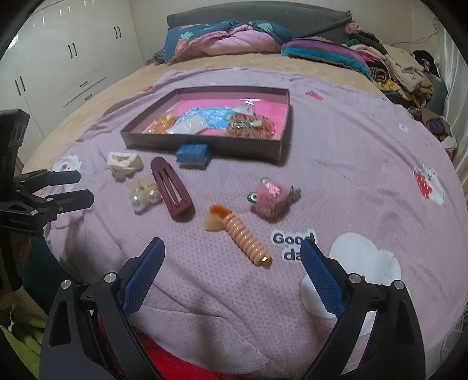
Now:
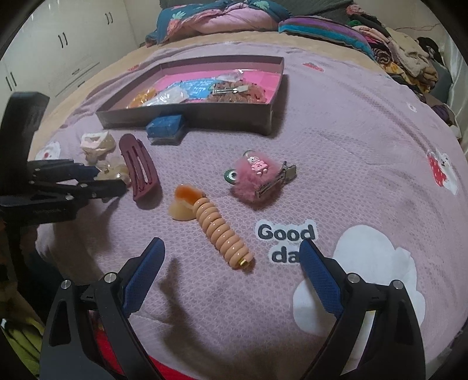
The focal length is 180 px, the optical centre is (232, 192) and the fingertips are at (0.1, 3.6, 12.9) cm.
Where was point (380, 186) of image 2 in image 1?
[366, 202]
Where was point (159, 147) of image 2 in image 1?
[188, 171]
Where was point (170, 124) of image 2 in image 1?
[198, 152]
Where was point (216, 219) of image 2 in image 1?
[242, 229]
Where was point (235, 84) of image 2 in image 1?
[250, 118]
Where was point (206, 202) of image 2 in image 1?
[234, 217]
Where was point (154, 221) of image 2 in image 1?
[190, 232]
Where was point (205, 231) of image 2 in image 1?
[234, 239]
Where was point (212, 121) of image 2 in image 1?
[231, 150]
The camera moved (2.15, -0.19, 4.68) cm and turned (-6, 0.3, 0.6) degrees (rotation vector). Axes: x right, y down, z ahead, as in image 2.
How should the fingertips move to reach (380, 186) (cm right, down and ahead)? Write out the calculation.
Same point in image 1: (366, 202)
Lens distortion: too large to triangulate
Estimated depth ≈ 13.3 cm
Right of the camera ≈ 14.6 cm
Down from the camera ≈ -0.5 cm
From the fingertips = (right, down, depth) − fingertips = (14.6, -0.5, 13.3) − (0.1, 3.6, 12.9) = (14.5, -4.1, 0.4) cm
Between the fingers? no
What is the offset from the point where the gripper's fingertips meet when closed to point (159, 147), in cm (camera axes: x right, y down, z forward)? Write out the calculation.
Same point in image 1: (188, 171)
Lens distortion: too large to triangulate
Estimated depth ≈ 19.5 cm
Right of the camera ≈ -8.5 cm
Down from the camera ≈ -5.2 cm
From the fingertips = (right, down, depth) − fingertips = (-8.5, -5.2, 19.5) − (0.1, 3.6, 12.9) = (-8.6, -8.8, 6.6) cm
Between the fingers? no
